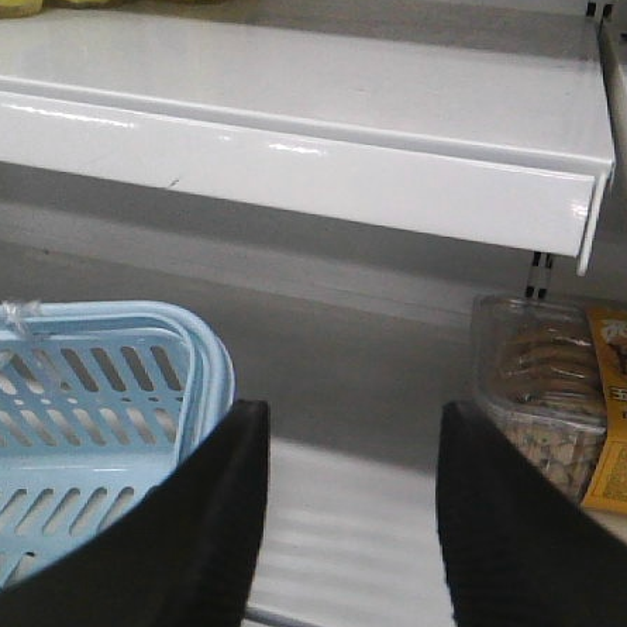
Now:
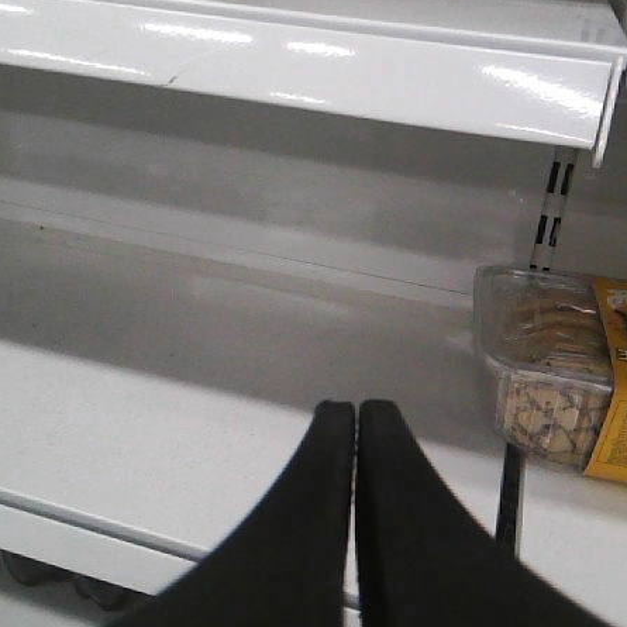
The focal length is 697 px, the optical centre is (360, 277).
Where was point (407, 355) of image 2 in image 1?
[407, 380]
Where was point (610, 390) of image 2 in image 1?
[604, 432]
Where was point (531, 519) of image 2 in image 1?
hidden
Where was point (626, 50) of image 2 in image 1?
[609, 159]
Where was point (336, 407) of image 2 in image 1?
on the gripper
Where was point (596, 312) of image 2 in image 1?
[591, 345]
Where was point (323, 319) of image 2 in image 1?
[324, 343]
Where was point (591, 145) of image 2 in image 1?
[575, 253]
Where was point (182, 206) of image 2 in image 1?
[183, 230]
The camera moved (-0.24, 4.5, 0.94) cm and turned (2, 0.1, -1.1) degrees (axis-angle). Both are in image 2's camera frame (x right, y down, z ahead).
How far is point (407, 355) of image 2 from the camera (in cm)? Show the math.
In image 1: (407, 380)
Lens distortion: small
With the camera's turn undone = (407, 380) rotated by (-2, -0.1, 1.1) degrees = (404, 406)
Disparity in y = 406 - 355 = 51 px
Pixels from centre = 406 - 277 = 129 px
Depth = (focal length * move down - pixels from centre * move ahead) / disparity = (697 * 4.5 - 129 * 0.94) / 51 = (3136.5 - 121.26) / 51 = 3015.24 / 51 = 59.1 cm
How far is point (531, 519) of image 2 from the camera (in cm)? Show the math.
In image 1: hidden, so can't triangulate
Estimated depth ≈ 43.8 cm
